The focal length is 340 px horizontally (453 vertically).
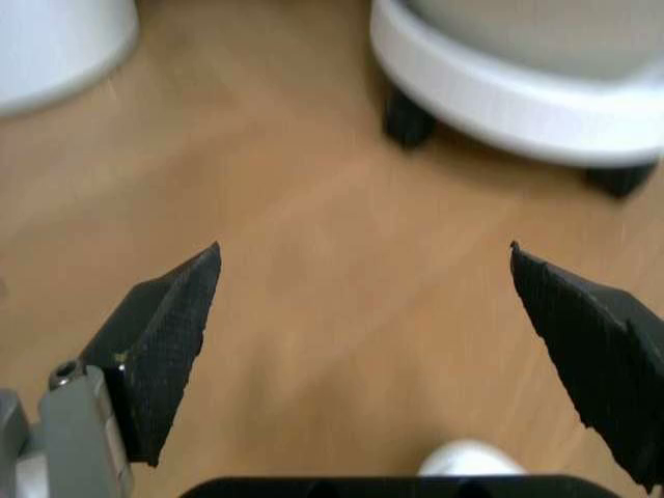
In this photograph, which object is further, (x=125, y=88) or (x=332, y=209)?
(x=125, y=88)

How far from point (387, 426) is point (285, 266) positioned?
155mm

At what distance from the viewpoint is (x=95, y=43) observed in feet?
1.64

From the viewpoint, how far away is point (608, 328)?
0.08 m

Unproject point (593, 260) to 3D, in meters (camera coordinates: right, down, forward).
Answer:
(0.279, 0.009, 0.351)

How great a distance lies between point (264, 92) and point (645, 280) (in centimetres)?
50.0

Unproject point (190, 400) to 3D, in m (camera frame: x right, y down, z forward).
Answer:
(-0.116, 0.095, 0.283)

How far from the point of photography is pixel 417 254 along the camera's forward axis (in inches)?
14.08

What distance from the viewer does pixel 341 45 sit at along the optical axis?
1.965 ft

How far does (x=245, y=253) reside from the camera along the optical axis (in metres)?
0.36

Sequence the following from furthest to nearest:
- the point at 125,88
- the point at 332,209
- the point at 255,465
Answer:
the point at 125,88
the point at 332,209
the point at 255,465

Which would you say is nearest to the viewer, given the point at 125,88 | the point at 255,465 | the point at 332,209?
the point at 255,465

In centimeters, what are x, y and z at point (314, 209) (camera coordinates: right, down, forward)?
(-1.6, -3.6, 39.2)

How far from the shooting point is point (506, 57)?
31.5 cm

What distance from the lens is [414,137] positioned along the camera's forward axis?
0.41m

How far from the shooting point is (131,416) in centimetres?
7.3

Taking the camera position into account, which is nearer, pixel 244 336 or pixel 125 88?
pixel 244 336

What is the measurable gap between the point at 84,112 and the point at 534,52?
1.889ft

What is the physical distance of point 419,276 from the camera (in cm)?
34.3

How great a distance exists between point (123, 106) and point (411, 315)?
0.47 metres

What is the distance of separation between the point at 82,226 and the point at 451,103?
0.42 metres

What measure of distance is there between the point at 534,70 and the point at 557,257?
14.8cm

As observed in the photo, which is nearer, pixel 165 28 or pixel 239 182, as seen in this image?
pixel 239 182
